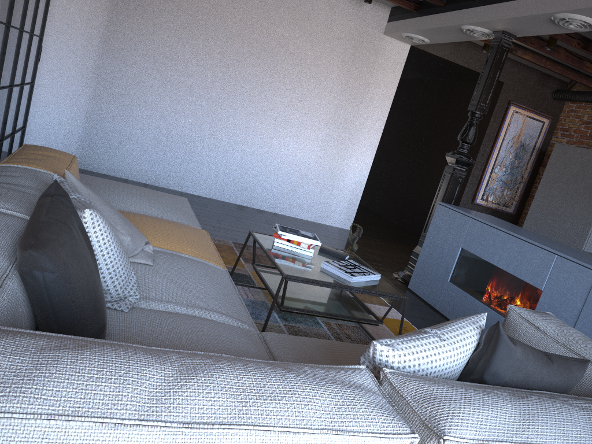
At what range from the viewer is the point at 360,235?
3330mm

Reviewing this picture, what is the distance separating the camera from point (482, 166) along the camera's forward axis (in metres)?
7.10

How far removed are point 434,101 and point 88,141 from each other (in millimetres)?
5352

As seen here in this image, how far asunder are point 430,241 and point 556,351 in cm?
253

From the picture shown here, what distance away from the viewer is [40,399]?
769 millimetres

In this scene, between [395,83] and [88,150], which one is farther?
[395,83]

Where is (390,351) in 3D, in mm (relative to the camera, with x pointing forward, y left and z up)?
(1269, -234, -311)

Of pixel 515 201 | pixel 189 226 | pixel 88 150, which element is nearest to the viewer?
pixel 189 226

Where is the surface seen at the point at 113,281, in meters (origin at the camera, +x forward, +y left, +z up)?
(1.65, 0.59, -0.18)

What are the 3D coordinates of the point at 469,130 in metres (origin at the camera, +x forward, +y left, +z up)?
(4.63, -1.56, 0.85)

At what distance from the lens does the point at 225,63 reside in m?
5.67

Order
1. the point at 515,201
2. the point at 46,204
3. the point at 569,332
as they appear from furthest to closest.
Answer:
the point at 515,201
the point at 569,332
the point at 46,204

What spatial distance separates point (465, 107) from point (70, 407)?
753 cm

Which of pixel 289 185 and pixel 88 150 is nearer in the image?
pixel 88 150

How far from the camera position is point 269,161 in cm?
614

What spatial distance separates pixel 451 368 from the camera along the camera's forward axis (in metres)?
1.40

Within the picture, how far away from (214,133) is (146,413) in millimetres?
5243

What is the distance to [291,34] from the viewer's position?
5804mm

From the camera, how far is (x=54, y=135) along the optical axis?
5347 mm

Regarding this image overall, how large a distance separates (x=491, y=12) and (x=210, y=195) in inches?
137

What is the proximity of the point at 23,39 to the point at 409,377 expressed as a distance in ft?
11.7

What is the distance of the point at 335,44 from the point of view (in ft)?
19.6

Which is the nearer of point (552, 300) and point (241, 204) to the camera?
point (552, 300)
